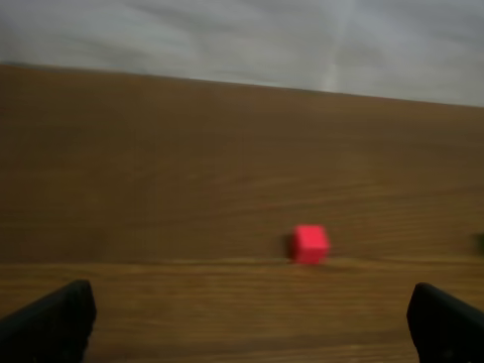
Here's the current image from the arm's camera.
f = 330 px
[request] How far off are the gripper fingertips from the pink cube? Give it in cm.
[reply] 21.8 cm
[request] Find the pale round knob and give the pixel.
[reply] pale round knob not found
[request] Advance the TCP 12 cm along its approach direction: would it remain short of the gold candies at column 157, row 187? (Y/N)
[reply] no gold candies in this image
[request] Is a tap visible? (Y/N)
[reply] N
